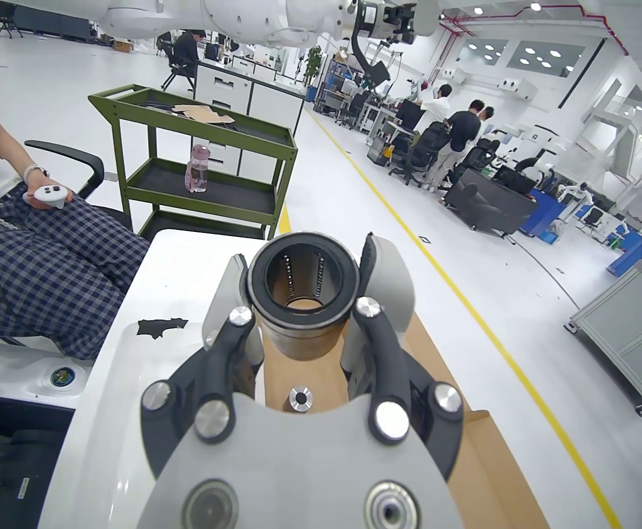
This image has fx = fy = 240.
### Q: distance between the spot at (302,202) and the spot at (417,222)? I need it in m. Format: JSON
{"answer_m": 1.3}

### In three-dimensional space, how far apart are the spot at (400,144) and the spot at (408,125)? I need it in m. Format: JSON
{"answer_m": 0.4}

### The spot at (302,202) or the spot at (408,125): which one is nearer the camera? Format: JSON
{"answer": "spot at (302,202)"}

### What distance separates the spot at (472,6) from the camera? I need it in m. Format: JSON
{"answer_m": 4.1}

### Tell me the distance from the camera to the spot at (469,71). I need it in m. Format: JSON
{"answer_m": 4.7}

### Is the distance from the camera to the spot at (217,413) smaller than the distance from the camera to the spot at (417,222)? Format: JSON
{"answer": true}

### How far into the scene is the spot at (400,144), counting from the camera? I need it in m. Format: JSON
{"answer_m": 3.9}

